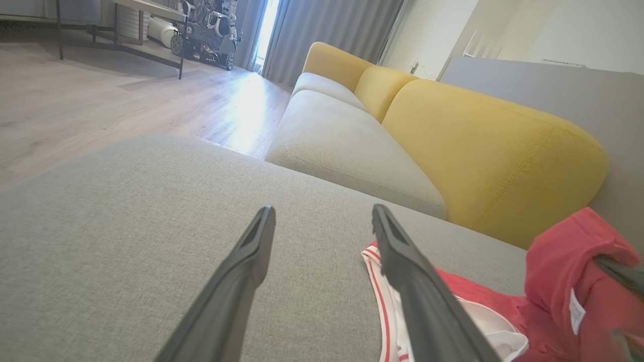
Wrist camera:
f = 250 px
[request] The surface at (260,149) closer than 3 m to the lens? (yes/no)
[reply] Yes.
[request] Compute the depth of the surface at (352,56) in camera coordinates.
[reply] 2.62 m, roughly.
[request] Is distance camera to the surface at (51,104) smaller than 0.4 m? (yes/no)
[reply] No.
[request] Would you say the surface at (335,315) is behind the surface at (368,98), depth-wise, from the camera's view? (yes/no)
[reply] No.
